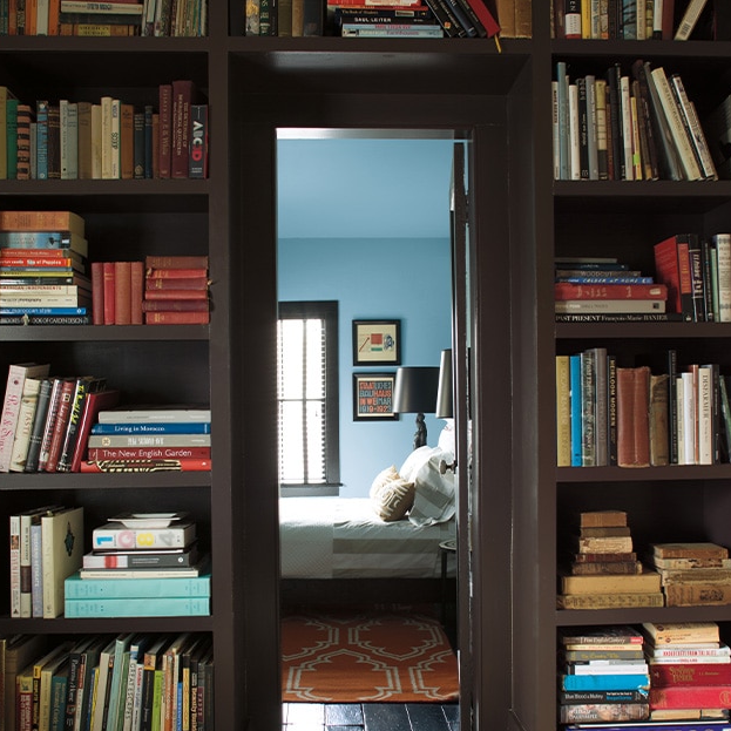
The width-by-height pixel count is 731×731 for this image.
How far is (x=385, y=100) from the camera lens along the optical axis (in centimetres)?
221

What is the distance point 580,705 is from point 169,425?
129 centimetres

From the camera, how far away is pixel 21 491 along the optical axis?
6.83ft

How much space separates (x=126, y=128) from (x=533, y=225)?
1.08m

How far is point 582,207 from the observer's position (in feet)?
6.93

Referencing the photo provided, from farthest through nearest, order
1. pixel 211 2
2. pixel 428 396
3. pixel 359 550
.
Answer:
pixel 428 396 → pixel 359 550 → pixel 211 2

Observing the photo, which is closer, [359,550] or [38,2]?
[38,2]

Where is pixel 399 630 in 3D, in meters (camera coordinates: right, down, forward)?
(0.18, 1.37, 3.93)

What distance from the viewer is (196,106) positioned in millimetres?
1918

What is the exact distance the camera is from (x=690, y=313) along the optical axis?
198cm

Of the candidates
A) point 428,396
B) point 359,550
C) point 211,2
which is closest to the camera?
point 211,2

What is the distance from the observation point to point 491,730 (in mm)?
2237

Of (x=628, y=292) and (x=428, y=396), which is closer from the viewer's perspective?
(x=628, y=292)

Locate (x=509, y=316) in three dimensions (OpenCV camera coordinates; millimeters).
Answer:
(423, -144, 2232)

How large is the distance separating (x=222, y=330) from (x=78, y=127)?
653 millimetres

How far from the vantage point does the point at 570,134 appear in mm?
1958

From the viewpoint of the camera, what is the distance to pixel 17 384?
1.91 m

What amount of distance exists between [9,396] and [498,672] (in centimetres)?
156

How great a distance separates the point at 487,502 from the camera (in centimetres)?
223

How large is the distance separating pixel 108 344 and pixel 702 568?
175 cm

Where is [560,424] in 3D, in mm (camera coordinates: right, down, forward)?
(499, 151, 1953)

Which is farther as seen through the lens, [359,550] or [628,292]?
[359,550]

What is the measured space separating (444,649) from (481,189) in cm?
234
